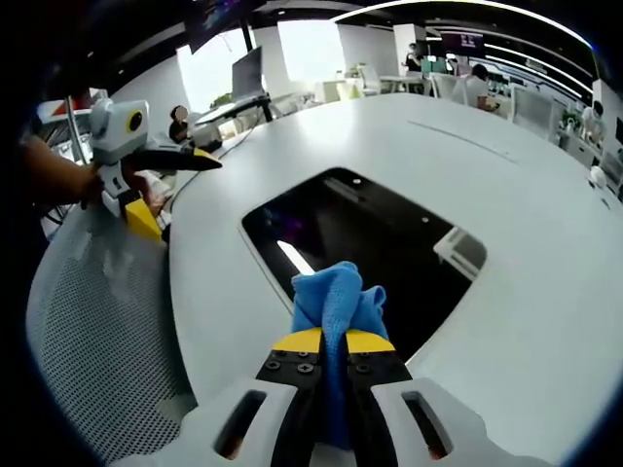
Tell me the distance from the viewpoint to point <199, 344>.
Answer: around 135 millimetres
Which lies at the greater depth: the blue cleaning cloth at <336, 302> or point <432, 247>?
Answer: point <432, 247>
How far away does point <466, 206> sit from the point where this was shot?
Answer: around 195 millimetres
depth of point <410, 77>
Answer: around 3014 millimetres
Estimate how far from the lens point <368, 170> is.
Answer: around 275 millimetres
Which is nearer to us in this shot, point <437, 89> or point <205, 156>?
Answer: point <205, 156>
